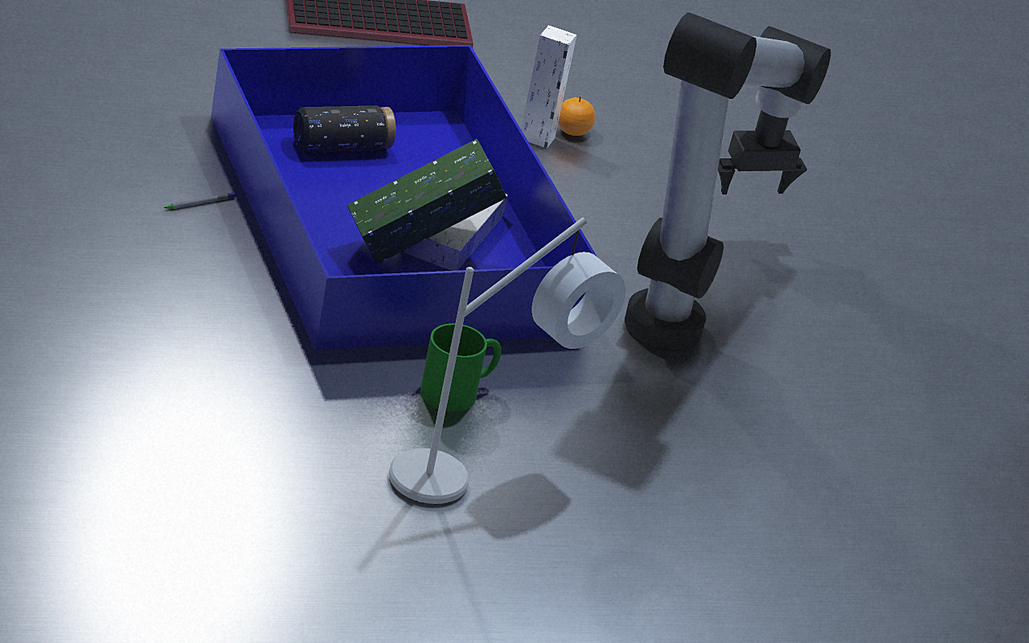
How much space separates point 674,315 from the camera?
3941 millimetres

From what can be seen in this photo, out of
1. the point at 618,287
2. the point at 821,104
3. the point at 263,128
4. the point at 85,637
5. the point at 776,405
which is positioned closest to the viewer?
the point at 85,637

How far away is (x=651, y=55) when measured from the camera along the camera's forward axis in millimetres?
4653

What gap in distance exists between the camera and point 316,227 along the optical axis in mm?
4045

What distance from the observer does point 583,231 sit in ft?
13.677

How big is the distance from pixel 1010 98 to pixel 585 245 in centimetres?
114.6

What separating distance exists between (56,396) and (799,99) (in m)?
1.155

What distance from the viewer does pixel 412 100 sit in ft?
14.264

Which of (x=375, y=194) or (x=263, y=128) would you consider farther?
(x=263, y=128)

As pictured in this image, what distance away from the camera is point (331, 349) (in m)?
3.810

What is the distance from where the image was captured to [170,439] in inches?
141.27

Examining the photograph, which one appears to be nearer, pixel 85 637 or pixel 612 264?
pixel 85 637

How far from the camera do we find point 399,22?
4560 millimetres

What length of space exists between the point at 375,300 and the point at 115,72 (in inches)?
30.03

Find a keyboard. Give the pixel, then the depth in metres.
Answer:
(383, 20), 4.555 metres

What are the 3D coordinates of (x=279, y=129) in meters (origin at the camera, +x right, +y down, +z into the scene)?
(-0.358, -0.293, 4.250)

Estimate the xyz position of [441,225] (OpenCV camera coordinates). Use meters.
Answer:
(-0.104, -0.137, 3.980)

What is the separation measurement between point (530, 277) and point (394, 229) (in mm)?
228
